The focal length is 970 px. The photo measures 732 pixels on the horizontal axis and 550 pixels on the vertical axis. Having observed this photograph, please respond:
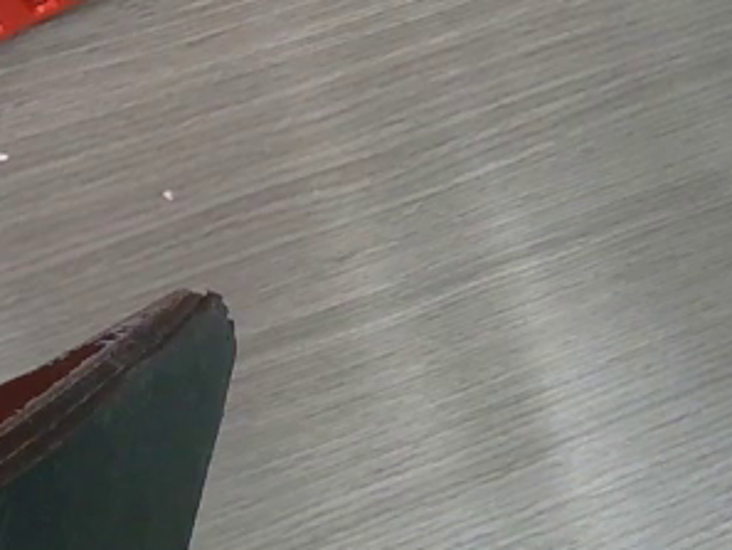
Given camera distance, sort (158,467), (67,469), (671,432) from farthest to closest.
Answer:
(671,432), (158,467), (67,469)

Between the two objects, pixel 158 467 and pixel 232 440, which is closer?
pixel 158 467

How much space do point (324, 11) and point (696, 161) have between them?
144 millimetres

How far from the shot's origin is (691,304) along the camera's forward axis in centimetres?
32.9

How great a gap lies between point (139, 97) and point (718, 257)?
20.9 centimetres

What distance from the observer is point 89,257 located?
1.107 feet

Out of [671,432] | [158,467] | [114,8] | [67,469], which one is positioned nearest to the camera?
[67,469]

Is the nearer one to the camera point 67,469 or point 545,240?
point 67,469

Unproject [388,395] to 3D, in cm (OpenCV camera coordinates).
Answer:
(0.8, 4.0, 33.0)

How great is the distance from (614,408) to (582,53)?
0.417 ft

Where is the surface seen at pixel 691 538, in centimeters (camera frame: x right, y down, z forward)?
(11.0, 9.0, 32.1)

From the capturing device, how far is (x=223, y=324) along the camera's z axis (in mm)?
155

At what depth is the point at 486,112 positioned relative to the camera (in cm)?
33.9

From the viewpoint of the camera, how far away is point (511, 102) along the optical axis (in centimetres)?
33.9

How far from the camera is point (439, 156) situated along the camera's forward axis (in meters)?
0.338

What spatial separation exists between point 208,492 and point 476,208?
0.127 metres

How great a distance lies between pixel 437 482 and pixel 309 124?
0.422ft

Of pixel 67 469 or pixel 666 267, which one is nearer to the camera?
pixel 67 469

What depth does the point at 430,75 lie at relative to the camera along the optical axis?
0.341m

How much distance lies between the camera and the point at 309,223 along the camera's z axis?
0.337 metres

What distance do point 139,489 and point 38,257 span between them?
9.13 inches

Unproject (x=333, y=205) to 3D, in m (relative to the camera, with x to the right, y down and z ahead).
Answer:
(-0.010, -0.024, 0.337)

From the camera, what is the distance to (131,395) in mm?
118
